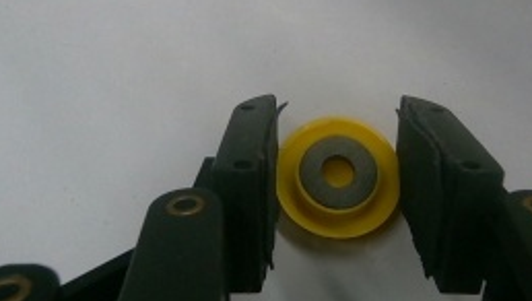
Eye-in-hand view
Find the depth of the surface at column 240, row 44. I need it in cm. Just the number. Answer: 12.7
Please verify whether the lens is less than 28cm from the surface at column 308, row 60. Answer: Yes.
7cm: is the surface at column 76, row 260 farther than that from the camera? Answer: Yes.
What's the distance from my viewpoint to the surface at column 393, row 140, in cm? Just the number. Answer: 10.8
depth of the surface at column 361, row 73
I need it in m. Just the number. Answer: 0.121
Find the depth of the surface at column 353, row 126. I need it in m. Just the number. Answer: 0.089
